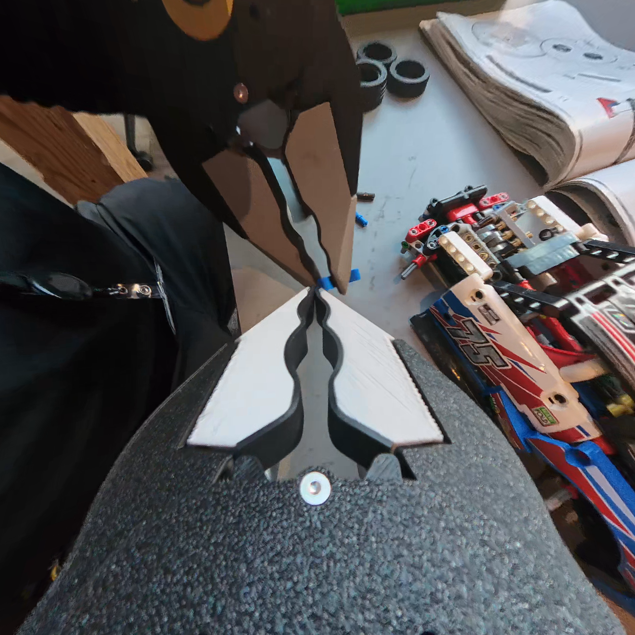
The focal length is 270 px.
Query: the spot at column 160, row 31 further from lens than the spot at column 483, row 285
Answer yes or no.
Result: No.
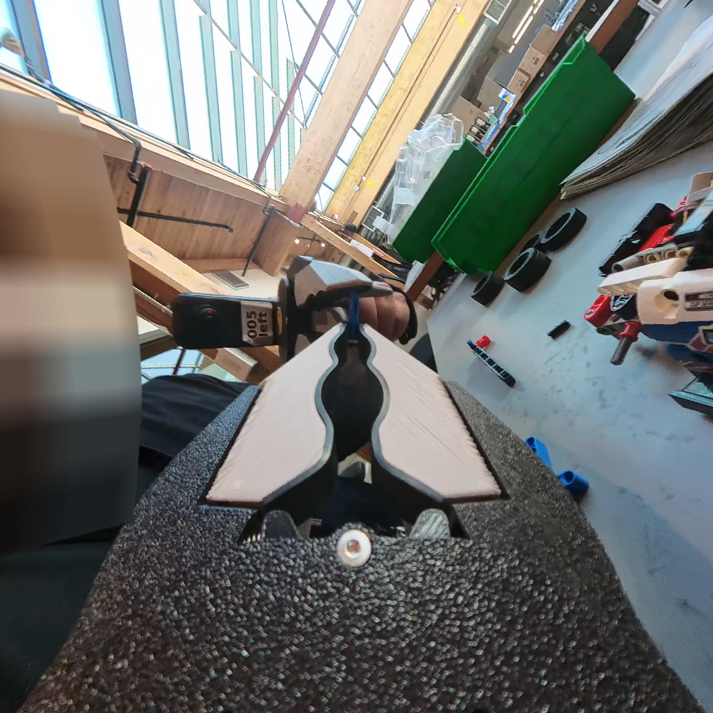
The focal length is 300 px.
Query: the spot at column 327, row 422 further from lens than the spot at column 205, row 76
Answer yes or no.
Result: No.
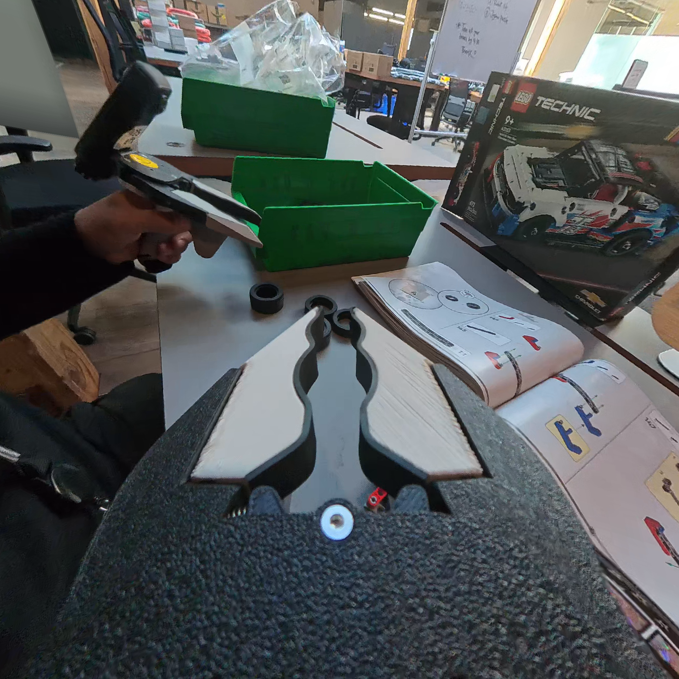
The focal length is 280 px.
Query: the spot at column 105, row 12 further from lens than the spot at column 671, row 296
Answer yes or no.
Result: Yes.
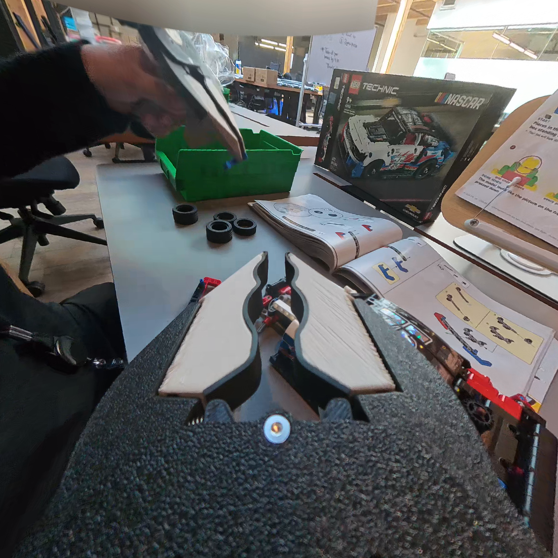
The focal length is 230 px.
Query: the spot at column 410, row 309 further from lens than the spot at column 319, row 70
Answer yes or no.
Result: No.
